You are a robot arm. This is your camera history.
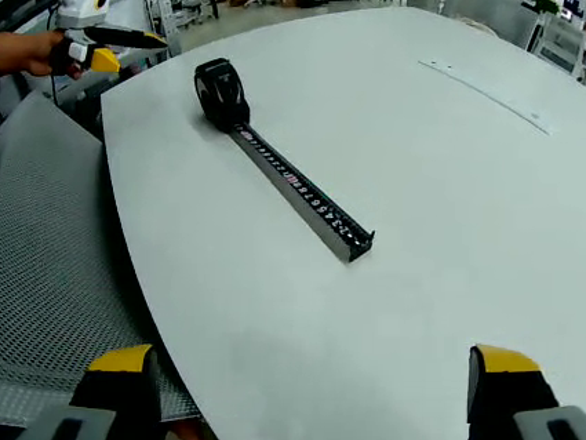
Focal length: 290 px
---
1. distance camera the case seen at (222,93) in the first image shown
About 0.324 m from the camera.
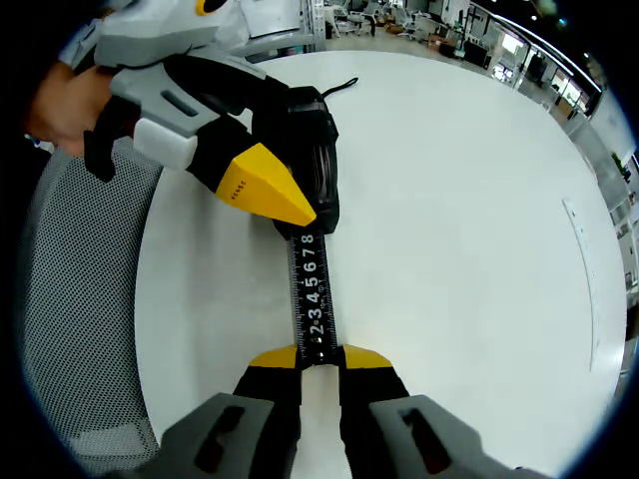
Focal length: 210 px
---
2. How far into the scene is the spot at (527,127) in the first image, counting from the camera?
It's 0.342 m away.
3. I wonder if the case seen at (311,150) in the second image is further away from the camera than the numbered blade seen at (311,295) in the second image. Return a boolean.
False
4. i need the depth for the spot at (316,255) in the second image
Estimated at 0.129 m.
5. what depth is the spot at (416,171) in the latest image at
I'd say 0.171 m.
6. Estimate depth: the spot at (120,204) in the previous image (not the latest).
The camera is 0.300 m from the spot at (120,204) in the previous image (not the latest).
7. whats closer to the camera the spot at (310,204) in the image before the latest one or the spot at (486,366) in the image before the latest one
Looks like the spot at (486,366) in the image before the latest one.
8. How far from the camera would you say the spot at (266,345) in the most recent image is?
0.127 m or so.
